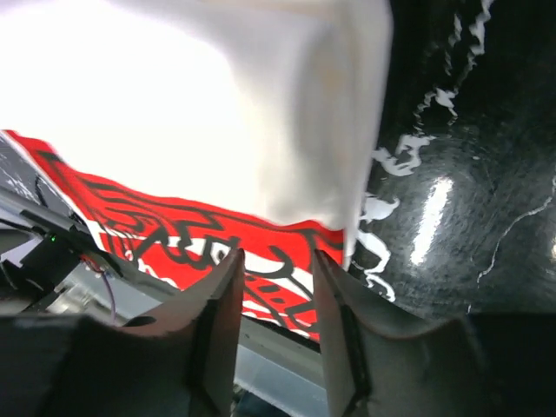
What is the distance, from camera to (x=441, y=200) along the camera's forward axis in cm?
13.3

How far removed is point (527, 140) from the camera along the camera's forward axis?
0.332 ft

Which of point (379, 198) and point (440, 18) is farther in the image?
point (379, 198)

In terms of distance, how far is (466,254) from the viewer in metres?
0.148

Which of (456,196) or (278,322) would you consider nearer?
(456,196)

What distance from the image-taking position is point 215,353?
84 mm

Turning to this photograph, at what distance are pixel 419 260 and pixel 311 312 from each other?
0.285 feet

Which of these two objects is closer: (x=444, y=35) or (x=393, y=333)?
(x=393, y=333)

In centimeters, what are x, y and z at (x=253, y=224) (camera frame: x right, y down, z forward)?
(-1.5, 0.6, 17.8)

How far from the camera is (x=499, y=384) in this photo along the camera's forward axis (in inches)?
1.19

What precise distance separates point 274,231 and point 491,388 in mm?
149

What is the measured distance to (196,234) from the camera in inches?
8.54

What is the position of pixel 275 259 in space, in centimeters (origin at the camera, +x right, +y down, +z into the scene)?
(-0.3, 2.8, 20.0)

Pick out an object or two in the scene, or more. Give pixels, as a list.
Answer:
- cloth (200,113)

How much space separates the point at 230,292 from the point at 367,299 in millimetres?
42

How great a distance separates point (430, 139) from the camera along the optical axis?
0.381 feet

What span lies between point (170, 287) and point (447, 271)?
366 millimetres

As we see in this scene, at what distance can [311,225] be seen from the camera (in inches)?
5.92
